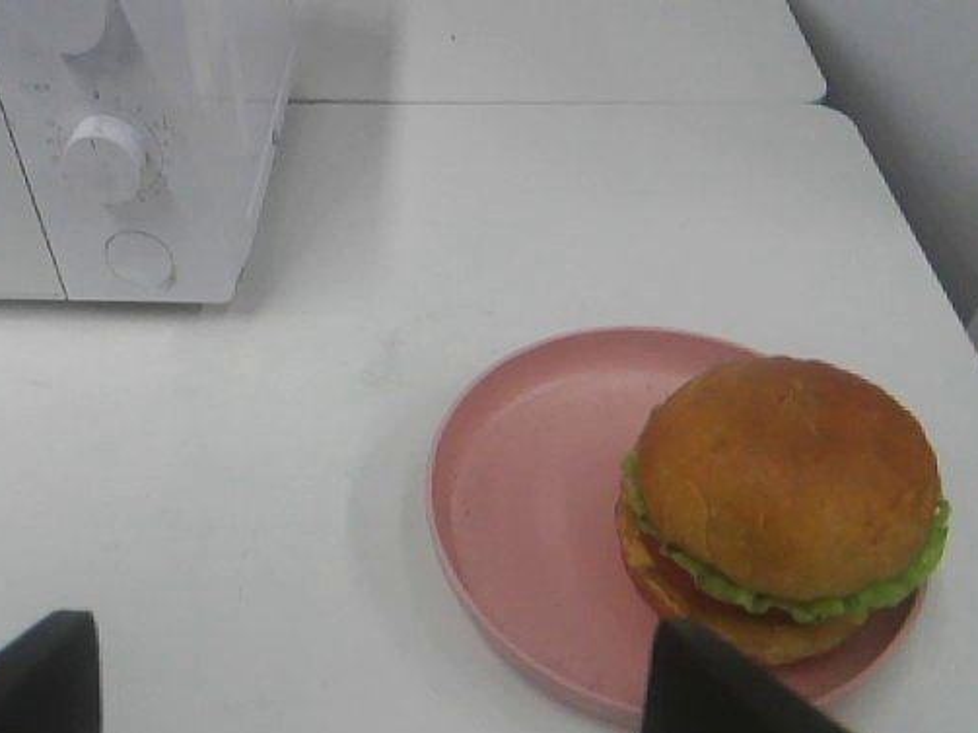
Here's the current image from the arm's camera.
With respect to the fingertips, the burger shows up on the right side of the frame.
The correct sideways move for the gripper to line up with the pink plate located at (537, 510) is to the right.
